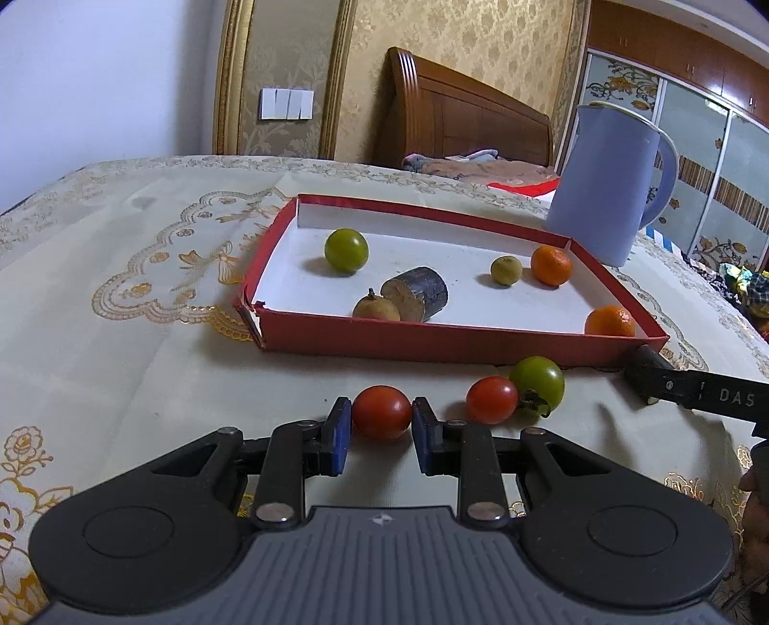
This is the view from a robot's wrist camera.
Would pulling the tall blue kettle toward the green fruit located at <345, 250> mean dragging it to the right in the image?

no

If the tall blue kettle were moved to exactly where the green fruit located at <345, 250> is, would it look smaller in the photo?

no

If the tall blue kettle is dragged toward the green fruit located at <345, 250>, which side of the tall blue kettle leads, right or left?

left

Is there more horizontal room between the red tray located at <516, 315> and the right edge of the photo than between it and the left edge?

no

